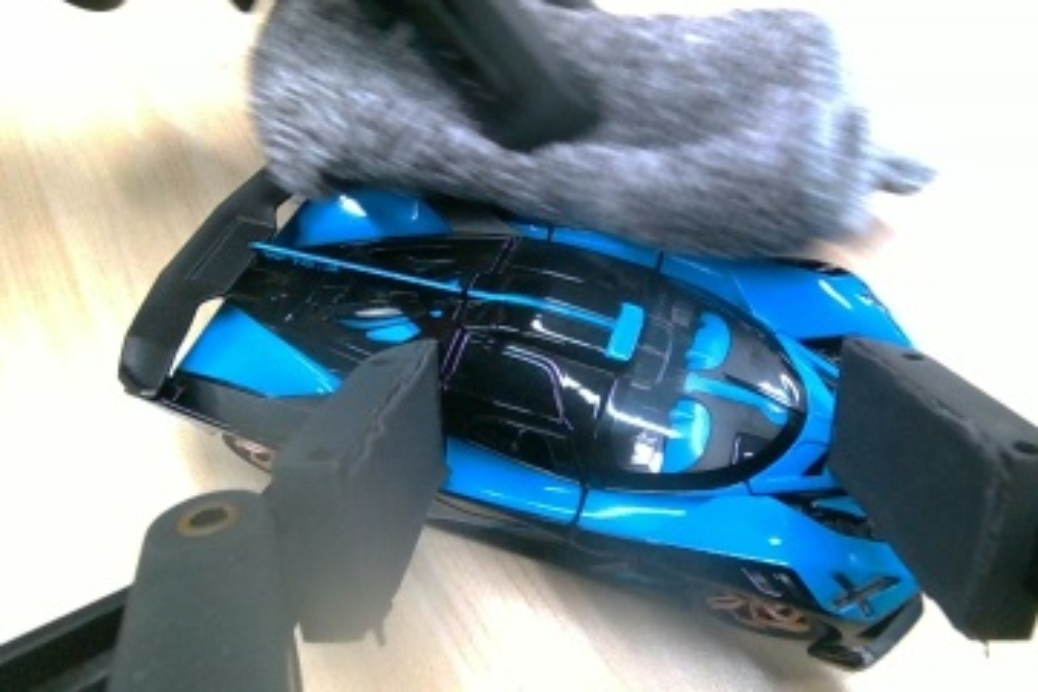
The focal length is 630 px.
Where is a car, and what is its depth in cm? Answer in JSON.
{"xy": [638, 373], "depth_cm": 10.3}
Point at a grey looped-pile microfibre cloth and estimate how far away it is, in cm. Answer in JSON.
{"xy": [728, 165], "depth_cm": 11.5}
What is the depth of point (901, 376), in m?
0.075
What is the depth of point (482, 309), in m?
0.108
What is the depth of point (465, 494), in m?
0.101
